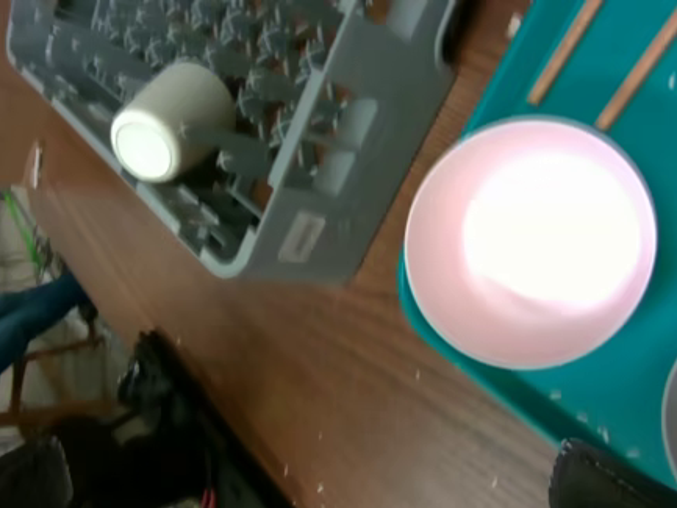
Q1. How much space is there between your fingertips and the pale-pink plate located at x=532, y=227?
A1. 21.8cm

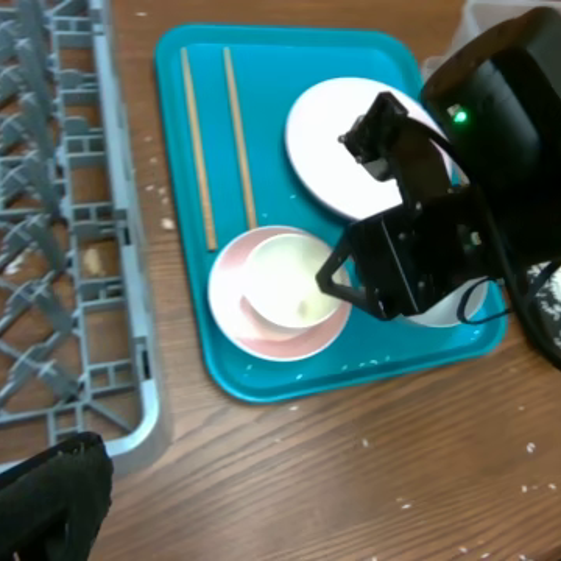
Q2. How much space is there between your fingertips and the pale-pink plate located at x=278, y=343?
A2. 32.3cm

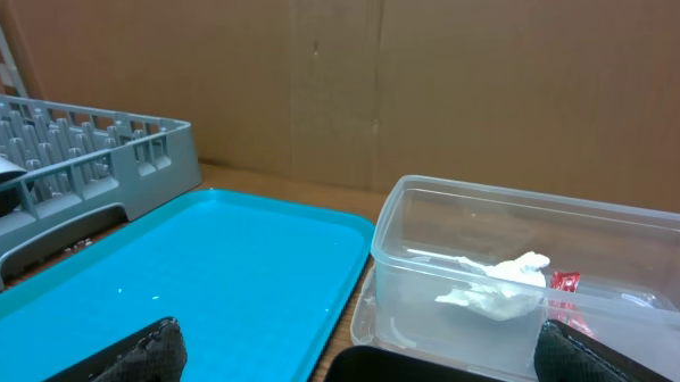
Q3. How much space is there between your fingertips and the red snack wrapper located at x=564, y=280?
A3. 34.8cm

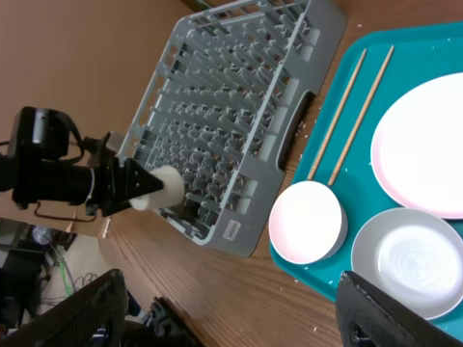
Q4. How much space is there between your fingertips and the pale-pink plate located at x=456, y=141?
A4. 40.8cm

